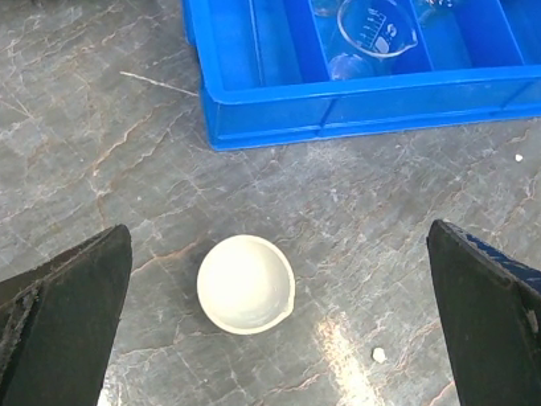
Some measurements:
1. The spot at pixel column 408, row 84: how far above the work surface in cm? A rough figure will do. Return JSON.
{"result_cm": 9}
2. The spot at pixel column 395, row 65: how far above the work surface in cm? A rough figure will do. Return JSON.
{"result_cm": 2}
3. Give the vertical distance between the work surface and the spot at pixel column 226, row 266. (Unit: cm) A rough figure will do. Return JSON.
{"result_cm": 2}
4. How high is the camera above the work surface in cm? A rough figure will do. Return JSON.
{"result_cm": 37}
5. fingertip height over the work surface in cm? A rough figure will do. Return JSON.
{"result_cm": 22}
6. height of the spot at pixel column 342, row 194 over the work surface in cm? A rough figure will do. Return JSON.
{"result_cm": 0}
